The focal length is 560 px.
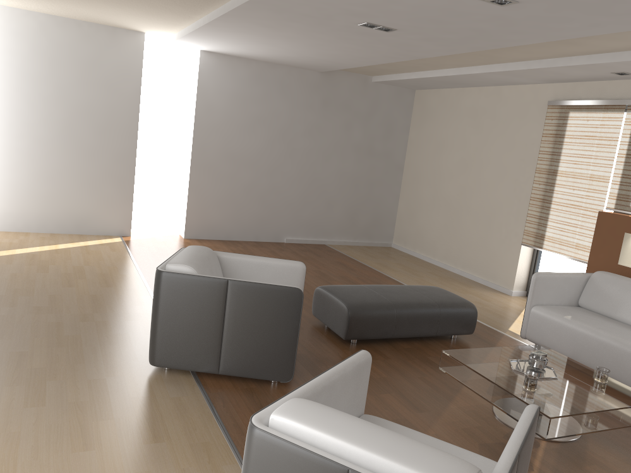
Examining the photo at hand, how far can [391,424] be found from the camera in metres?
2.41

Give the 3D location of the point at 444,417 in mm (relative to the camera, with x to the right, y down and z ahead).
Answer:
(780, 1092, 3374)

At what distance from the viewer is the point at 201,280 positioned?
3.35 meters

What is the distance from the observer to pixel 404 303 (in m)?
4.54

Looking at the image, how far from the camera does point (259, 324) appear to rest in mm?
3393

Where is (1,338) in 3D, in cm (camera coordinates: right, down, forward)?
(-207, 68, 369)

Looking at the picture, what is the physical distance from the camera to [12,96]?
6514 millimetres

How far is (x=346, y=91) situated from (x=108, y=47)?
331cm

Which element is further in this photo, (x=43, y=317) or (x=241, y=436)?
(x=43, y=317)

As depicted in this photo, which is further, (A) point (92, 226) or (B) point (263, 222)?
(B) point (263, 222)

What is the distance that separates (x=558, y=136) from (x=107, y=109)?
5.35 metres

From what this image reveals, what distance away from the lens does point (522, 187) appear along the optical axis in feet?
22.0

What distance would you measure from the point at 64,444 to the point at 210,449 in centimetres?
67

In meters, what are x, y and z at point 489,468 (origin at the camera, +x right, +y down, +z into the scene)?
(0.67, 0.89, 2.16)

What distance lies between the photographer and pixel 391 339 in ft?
15.3

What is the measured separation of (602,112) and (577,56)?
914mm

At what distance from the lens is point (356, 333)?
14.2ft

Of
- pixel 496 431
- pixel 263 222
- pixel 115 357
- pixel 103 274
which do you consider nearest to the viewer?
pixel 496 431

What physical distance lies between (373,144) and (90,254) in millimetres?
4473

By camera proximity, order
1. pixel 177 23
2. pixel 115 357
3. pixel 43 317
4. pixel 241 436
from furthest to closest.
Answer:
1. pixel 177 23
2. pixel 43 317
3. pixel 115 357
4. pixel 241 436

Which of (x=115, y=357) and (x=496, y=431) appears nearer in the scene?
(x=496, y=431)

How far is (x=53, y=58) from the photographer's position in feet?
21.7
